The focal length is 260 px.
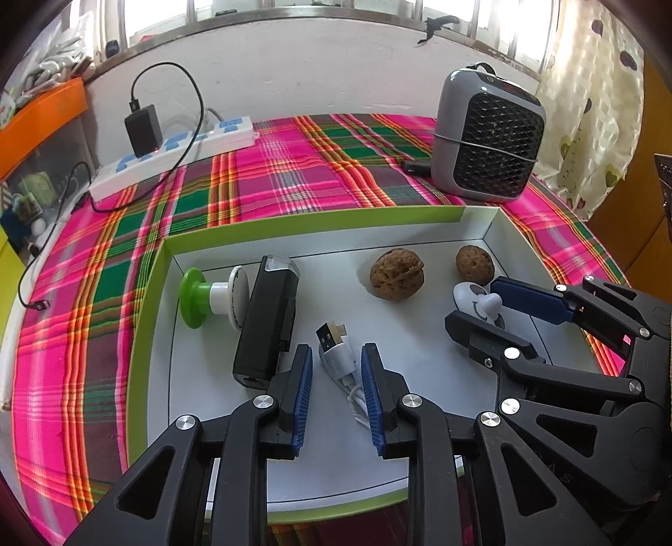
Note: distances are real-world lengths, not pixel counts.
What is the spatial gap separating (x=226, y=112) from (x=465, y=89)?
0.403 metres

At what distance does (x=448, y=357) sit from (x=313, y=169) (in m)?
0.216

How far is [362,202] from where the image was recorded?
0.213m

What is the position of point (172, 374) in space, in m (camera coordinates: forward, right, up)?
(0.116, -0.089, -0.049)

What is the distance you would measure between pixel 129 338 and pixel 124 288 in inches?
1.84

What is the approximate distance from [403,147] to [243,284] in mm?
290

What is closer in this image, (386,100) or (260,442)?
(260,442)

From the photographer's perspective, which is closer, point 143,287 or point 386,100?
point 143,287

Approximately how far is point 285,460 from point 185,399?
60mm

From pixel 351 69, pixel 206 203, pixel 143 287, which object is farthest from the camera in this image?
pixel 351 69

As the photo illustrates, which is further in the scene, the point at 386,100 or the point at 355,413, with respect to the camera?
the point at 386,100

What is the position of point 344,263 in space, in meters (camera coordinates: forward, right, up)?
(0.167, 0.005, 0.015)

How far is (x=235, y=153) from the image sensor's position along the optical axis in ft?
0.905

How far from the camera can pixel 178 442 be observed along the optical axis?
0.181 ft

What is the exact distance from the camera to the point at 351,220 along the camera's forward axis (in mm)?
153

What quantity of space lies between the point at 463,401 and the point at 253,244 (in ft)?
0.496

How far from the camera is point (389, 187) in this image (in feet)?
0.761

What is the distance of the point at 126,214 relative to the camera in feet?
0.674

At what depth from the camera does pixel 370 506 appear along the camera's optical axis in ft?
0.208

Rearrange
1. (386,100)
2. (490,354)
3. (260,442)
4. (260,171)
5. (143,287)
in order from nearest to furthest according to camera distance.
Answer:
(260,442) → (490,354) → (143,287) → (260,171) → (386,100)

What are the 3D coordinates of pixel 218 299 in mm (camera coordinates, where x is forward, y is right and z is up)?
(118, -58, -7)

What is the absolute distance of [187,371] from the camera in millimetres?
118

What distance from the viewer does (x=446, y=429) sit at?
0.063 meters
